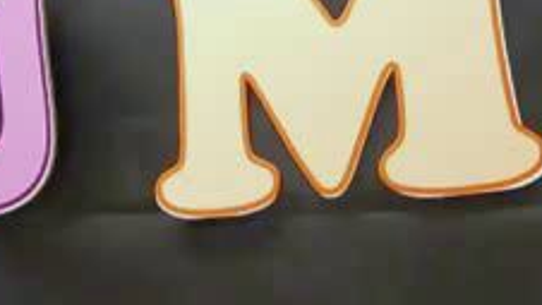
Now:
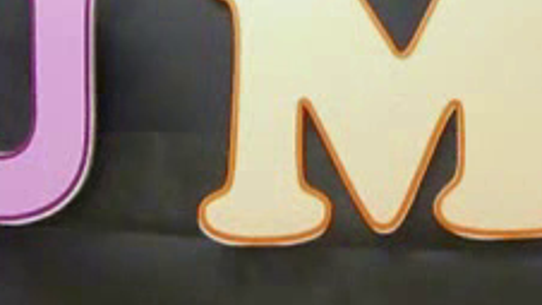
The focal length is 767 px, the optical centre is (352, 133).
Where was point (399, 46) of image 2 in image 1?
[334, 15]
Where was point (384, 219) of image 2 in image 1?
[331, 184]
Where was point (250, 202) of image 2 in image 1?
[202, 177]
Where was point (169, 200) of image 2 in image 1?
[131, 181]
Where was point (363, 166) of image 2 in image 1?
[307, 134]
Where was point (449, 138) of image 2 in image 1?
[389, 99]
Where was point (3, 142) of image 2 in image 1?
out of view
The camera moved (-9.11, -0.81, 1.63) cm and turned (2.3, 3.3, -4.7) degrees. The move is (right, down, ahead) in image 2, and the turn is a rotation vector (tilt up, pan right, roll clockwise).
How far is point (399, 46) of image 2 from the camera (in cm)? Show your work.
In image 1: (334, 15)
Lens distortion: too large to triangulate
Estimated depth ≈ 69.8 cm
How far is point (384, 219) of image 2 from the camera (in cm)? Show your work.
In image 1: (331, 184)
Lens distortion: too large to triangulate
Estimated depth ≈ 67.7 cm
